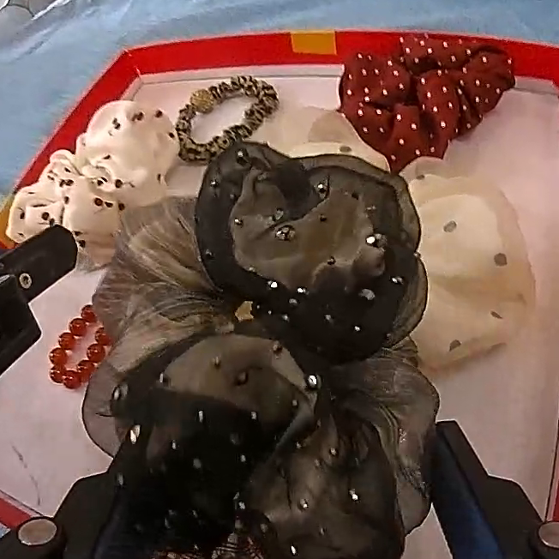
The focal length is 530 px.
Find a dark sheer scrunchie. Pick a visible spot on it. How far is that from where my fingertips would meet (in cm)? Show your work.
Where the fingertips would meet: pixel (299, 435), depth ≈ 12.9 cm
Dark sheer scrunchie: pixel (286, 433), depth ≈ 9.2 cm
Forward = object depth - fingertip depth = 9.2 - 12.9 = -3.7 cm
Right of the fingertips ≈ -0.3 cm
Down from the fingertips ≈ -1.1 cm
Total distance = √(forward² + right² + down²) = √((-3.7)² + (-0.3)² + (-1.1)²) = 3.9 cm
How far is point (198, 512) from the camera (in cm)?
9.5
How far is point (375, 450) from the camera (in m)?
0.095
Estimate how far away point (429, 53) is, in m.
0.214
